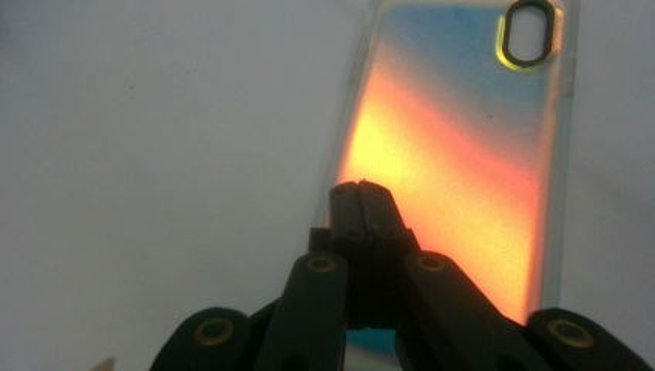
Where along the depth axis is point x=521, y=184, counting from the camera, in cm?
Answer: 11.4 cm
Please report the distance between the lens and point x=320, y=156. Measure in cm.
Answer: 12.9 cm
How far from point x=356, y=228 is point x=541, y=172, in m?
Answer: 0.078 m
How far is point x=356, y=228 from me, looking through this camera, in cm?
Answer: 7.8 cm
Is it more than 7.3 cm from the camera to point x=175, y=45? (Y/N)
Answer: Y
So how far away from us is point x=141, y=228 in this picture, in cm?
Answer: 13.1 cm
